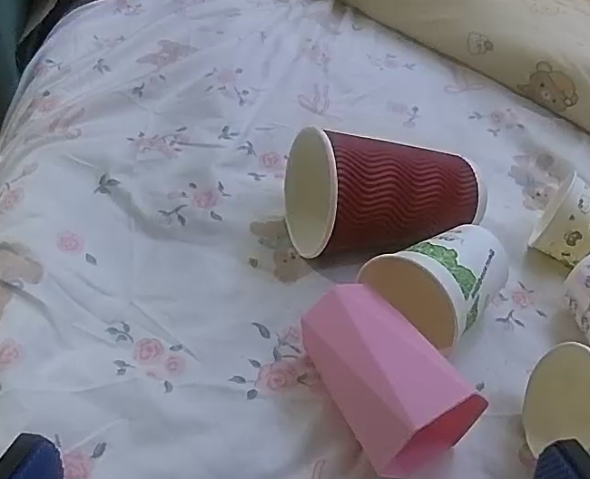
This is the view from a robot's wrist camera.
Of the point at (355, 82) and the point at (558, 266), the one nearer the lens is the point at (558, 266).
Of the point at (488, 38) and the point at (298, 241), the one nearer the lens is the point at (298, 241).
Of the point at (391, 36) and the point at (498, 141), the one nearer the lens is the point at (498, 141).
Judging by eye, the point at (436, 86) is 57.5 centimetres from the camera.
